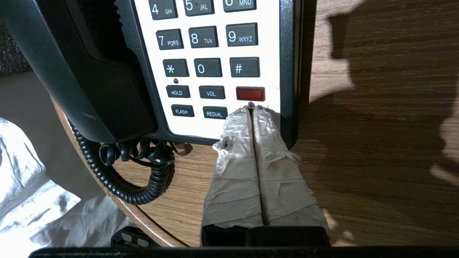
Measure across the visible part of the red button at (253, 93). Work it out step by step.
Actual span ≈ 1.4 cm
Edge pixels: (236, 93), (264, 94)
Apparent span = √((264 − 236)² + (94 − 93)²) = 28 px
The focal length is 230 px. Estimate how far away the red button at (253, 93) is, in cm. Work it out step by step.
Distance from the camera = focal length × actual span ÷ apparent span = 230 × 1.4 ÷ 28 = 11.5 cm
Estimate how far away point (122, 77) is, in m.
0.13
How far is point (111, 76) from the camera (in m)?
0.12
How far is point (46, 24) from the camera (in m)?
0.10
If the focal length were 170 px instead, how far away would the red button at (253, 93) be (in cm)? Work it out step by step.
Distance from the camera = focal length × actual span ÷ apparent span = 170 × 1.4 ÷ 28 = 8.5 cm
